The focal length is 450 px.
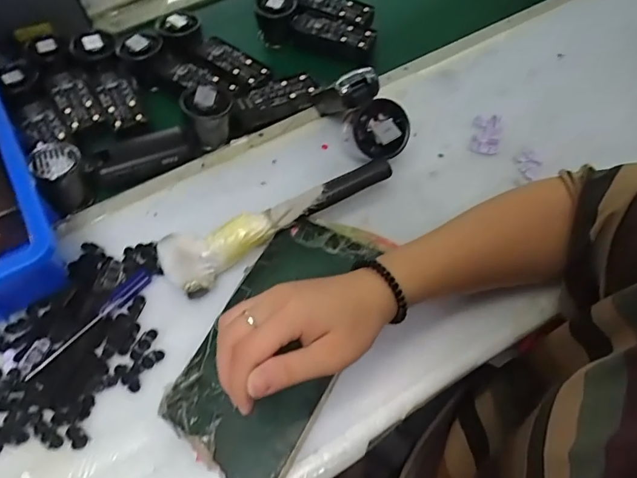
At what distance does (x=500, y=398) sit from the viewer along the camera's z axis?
42.2cm

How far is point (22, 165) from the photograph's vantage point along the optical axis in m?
0.421

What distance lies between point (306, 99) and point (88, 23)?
1.188 ft

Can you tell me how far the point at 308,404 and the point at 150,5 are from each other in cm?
64.0

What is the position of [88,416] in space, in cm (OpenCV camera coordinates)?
(-18.3, 14.1, 35.6)

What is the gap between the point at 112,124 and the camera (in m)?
0.526

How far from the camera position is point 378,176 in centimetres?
42.1

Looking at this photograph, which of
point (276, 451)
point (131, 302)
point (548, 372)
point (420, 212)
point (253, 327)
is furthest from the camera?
point (420, 212)

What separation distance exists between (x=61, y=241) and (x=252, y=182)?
20.6 centimetres

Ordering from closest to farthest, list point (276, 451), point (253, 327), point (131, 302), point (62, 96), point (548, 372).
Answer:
point (253, 327)
point (276, 451)
point (548, 372)
point (131, 302)
point (62, 96)

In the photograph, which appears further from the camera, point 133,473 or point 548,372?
point 548,372

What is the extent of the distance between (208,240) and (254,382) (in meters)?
0.175

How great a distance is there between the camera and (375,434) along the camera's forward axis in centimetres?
34.3

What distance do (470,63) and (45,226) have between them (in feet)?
1.660

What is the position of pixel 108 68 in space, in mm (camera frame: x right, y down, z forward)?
(-270, -219, 575)

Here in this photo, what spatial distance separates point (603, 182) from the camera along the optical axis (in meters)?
0.328

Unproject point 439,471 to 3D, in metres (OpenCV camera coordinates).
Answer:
(0.130, 0.250, 0.483)

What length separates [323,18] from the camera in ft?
1.979

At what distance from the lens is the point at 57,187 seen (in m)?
0.459

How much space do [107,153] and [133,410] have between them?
0.920 ft

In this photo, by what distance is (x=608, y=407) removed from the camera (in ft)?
0.800

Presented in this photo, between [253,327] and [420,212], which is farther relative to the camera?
[420,212]

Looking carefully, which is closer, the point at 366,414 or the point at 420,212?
the point at 366,414
